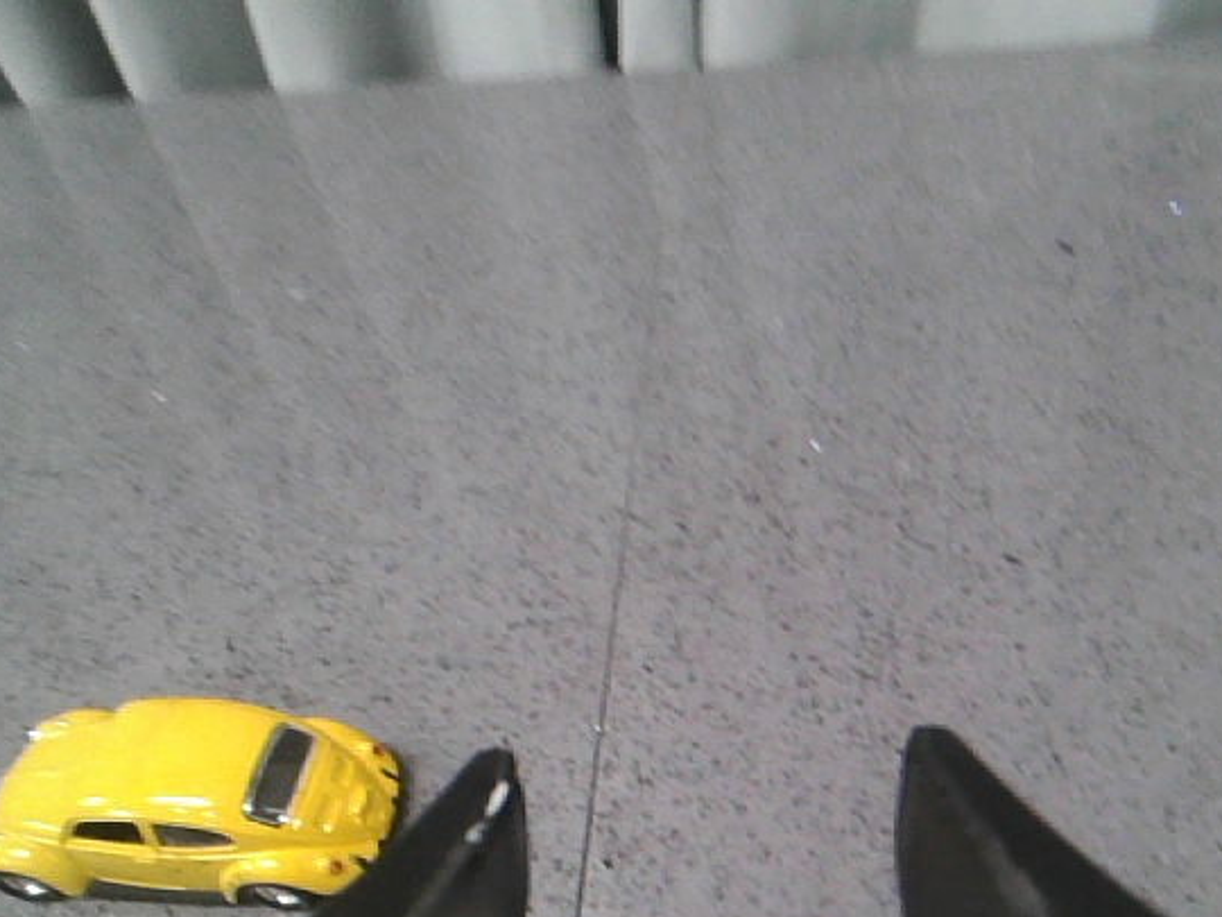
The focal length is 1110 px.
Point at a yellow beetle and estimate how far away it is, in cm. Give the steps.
Pixel: (241, 802)
Opposite edges: (190, 891), (197, 697)
Size in the image = sqrt((197 - 190)^2 + (891 - 697)^2) = 194 px
True size ≈ 4.9 cm
Depth = focal length * true size / size in the image = 1110 * 4.9 / 194 = 28.0 cm
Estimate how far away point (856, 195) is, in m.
0.49
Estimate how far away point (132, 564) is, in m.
0.38
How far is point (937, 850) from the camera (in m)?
0.09
